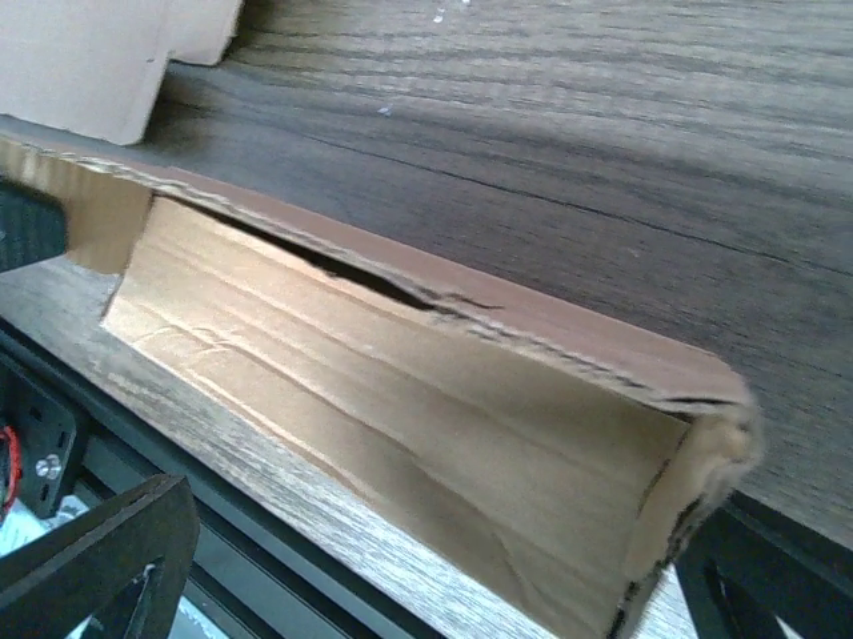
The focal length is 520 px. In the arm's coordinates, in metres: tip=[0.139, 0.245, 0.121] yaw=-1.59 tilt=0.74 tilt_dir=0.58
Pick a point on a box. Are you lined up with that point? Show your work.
Box: at (549, 442)
Where the gripper would land if lowered straight down: (465, 494)
Error right in the image ~ 0.018 m
Error up in the image ~ 0.010 m
Image right, in the arm's axes = (cos(yaw), sin(yaw)) = (cos(-1.59), sin(-1.59)) = (-0.019, -1.000)
Image up, in the arm's axes = (-sin(yaw), cos(yaw)) = (1.000, -0.019)
Move = error right * image right + error up * image up = 0.018 * (-0.019, -1.000) + 0.010 * (1.000, -0.019) = (0.010, -0.018) m
Goal = tip + move = (0.139, 0.245) + (0.010, -0.018) = (0.149, 0.227) m
Distance to move = sqrt(0.010**2 + (-0.018)**2) = 0.021 m
Lined up (within 0.02 m)? 0.021 >= 0.02, so no
